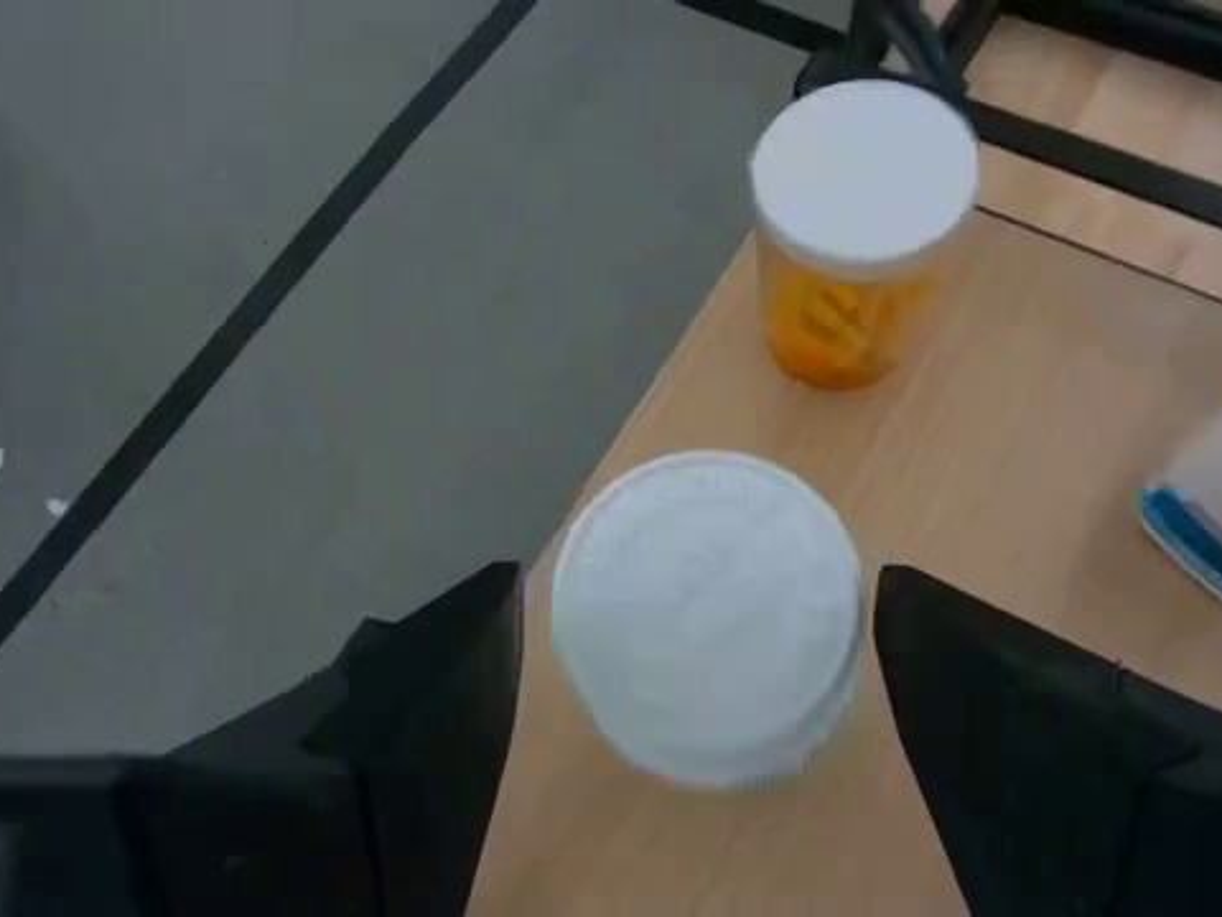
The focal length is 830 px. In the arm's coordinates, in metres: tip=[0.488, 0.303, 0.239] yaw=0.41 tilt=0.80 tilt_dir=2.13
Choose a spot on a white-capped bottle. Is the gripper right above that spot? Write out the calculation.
White-capped bottle: pixel (706, 612)
Spot straight below the gripper: (715, 610)
Error right in the image ≈ -0.001 m
Error up in the image ≈ -0.001 m
Image right, in the arm's axes = (cos(yaw), sin(yaw)) = (cos(0.41), sin(0.41)) = (0.917, 0.399)
Image up, in the arm's axes = (-sin(yaw), cos(yaw)) = (-0.399, 0.917)
Move = error right · image right + error up · image up = -0.001 · (0.917, 0.399) + (-0.001) · (-0.399, 0.917) = (-0.001, -0.001) m
Goal = tip + move = (0.488, 0.303) + (-0.001, -0.001) = (0.487, 0.302) m
Length of the move = √((-0.001)² + (-0.001)²) = 0.001 m
Lined up (within 0.02 m)? 0.001 < 0.02, so yes
